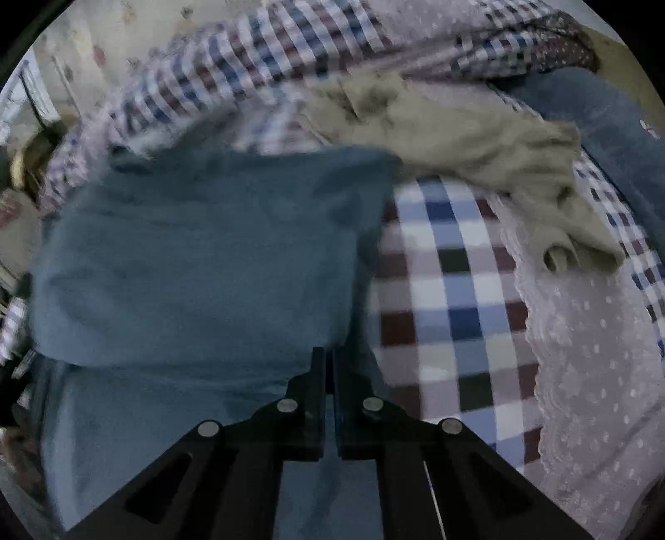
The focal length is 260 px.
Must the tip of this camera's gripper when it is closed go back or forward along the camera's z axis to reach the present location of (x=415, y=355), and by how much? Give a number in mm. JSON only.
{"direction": "forward", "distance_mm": 27}

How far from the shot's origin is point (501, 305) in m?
0.159

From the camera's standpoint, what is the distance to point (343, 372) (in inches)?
3.89

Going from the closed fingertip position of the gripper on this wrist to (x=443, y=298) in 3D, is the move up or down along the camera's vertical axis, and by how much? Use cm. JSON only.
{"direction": "up", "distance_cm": 2.9}

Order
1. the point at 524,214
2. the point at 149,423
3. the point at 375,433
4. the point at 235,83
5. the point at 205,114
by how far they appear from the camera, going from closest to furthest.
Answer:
the point at 375,433 → the point at 149,423 → the point at 524,214 → the point at 205,114 → the point at 235,83

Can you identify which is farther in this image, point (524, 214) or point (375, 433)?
point (524, 214)

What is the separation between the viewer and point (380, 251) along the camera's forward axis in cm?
19.4

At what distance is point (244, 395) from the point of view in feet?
0.475

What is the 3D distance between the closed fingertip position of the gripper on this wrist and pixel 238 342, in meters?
0.061

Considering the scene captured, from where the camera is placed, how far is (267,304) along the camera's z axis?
16.1 cm

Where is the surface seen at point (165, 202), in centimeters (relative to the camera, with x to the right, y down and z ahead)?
(-16.0, -8.5, 20.5)

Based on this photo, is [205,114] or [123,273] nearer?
[123,273]

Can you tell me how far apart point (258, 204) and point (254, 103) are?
37.6cm

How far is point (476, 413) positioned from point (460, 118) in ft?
0.781

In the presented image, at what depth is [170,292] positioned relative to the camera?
0.170 metres

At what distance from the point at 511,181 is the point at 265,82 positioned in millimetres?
496

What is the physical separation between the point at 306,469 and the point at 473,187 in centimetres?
26.5

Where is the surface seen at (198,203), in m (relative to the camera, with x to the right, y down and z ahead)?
(-0.121, -0.079, 0.210)

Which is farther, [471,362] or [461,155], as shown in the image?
[461,155]

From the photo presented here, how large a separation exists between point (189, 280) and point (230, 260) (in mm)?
36

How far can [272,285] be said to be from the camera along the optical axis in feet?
0.547

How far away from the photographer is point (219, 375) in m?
0.147

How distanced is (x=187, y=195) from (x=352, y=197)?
161 mm

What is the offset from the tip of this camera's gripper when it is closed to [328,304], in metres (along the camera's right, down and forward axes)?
(-0.001, -0.026, 0.030)

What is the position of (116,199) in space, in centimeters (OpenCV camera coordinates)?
(-22.8, -9.5, 19.3)

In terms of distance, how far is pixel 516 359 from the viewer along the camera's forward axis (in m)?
0.139

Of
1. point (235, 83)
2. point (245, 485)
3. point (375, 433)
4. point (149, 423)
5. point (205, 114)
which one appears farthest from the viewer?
point (235, 83)
